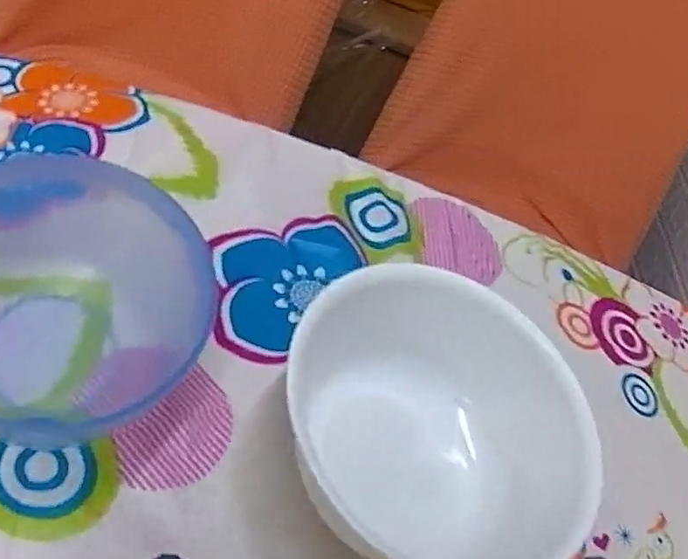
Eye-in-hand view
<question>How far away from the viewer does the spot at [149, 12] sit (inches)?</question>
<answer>It's about 25 in away.</answer>
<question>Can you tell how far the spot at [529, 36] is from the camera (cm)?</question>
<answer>68 cm or so.</answer>
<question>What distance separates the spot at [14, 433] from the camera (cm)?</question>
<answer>Estimated at 15 cm.</answer>
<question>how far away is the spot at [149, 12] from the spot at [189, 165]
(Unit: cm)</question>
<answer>My estimate is 45 cm.</answer>
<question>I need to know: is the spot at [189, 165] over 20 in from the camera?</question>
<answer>No</answer>
